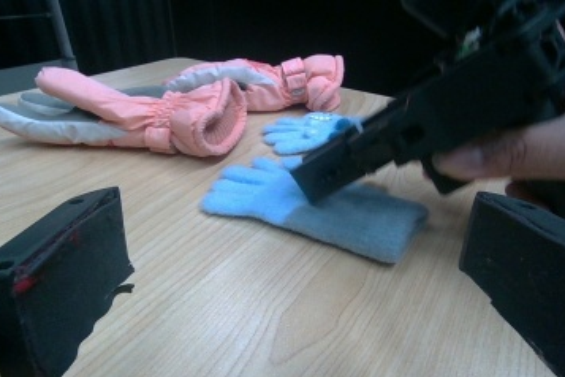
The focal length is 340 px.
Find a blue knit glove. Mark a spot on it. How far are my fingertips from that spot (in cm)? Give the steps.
Where the fingertips would meet: pixel (290, 213), depth: about 11.4 cm
Blue knit glove: pixel (363, 220), depth: about 19.1 cm
Forward = object depth - fingertip depth = 19.1 - 11.4 = 7.7 cm
Right of the fingertips: about 4.7 cm
Down from the fingertips: about 0.9 cm
Total distance = sqrt(forward^2 + right^2 + down^2) = sqrt(7.7^2 + 4.7^2 + 0.9^2) = 9.1 cm
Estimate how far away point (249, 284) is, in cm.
17.1
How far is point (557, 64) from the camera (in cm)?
12.6
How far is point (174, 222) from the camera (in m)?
0.213
